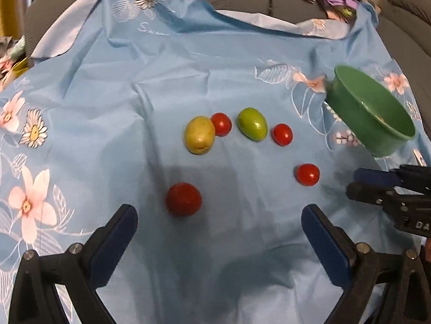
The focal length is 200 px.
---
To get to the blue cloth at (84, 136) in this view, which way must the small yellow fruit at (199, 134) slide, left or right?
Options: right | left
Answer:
left
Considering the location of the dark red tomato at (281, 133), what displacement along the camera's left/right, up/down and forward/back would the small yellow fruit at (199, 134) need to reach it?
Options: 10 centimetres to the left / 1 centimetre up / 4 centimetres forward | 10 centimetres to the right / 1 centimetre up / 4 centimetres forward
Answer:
10 centimetres to the right / 1 centimetre up / 4 centimetres forward
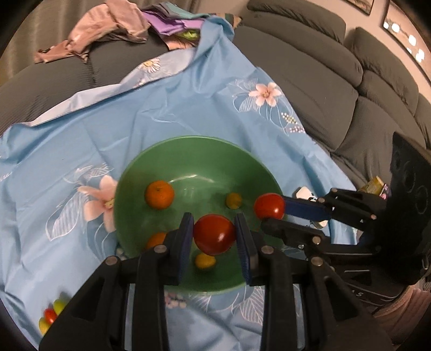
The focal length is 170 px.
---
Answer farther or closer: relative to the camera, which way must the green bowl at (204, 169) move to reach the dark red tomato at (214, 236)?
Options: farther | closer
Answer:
closer
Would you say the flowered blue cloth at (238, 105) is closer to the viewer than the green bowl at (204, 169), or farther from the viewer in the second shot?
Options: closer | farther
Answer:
farther
